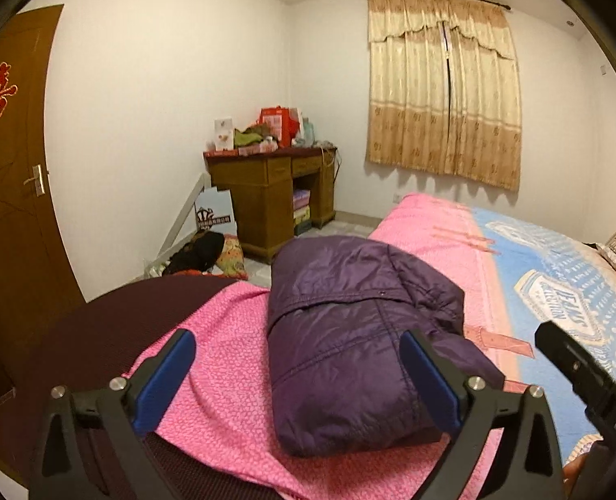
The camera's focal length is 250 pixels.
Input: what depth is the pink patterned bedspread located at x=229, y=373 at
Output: 0.26 m
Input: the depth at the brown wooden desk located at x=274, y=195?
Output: 1.63 m
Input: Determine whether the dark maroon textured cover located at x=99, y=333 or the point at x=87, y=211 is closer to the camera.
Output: the dark maroon textured cover located at x=99, y=333
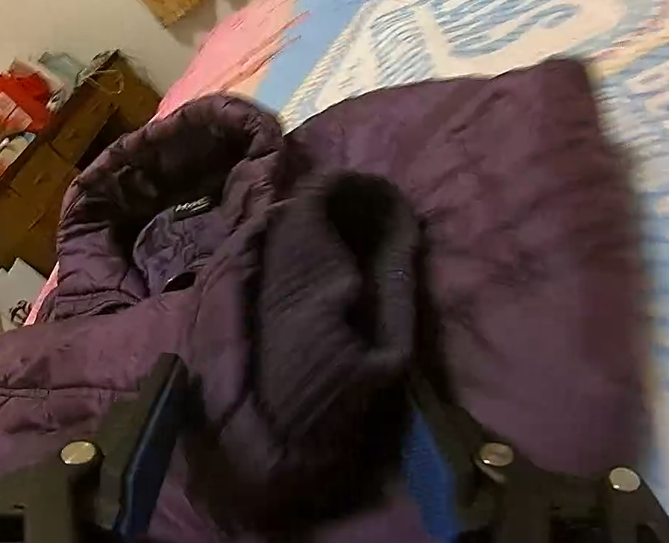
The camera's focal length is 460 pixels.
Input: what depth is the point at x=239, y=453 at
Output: 0.10 m
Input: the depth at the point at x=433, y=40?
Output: 0.31 m
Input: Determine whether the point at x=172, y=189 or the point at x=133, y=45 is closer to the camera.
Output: the point at x=172, y=189
